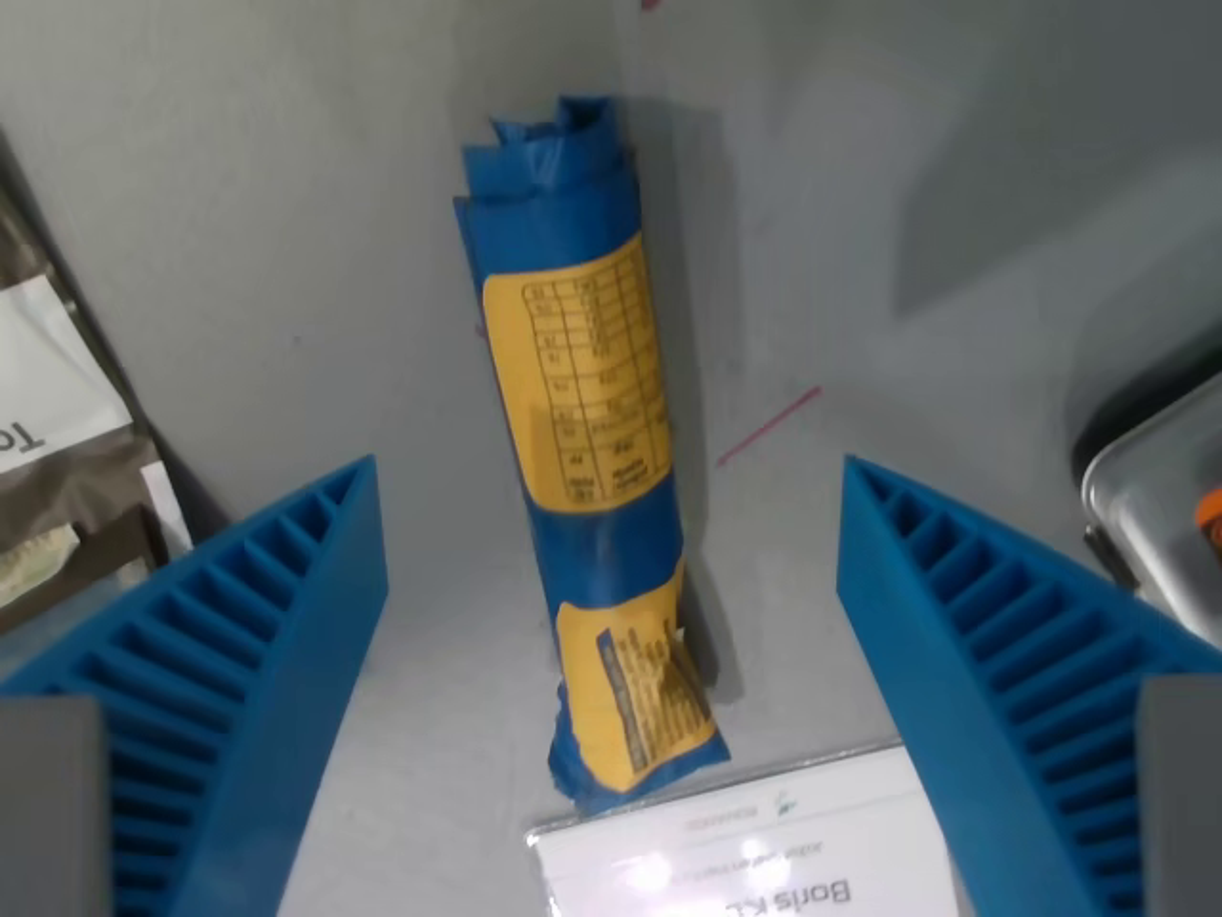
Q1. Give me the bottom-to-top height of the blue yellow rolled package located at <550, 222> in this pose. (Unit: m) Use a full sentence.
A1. As it sits, the blue yellow rolled package located at <550, 222> is 0.034 m tall.

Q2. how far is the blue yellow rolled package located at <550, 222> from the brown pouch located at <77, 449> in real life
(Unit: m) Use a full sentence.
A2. The vector from the brown pouch located at <77, 449> to the blue yellow rolled package located at <550, 222> has a length of 0.124 m.

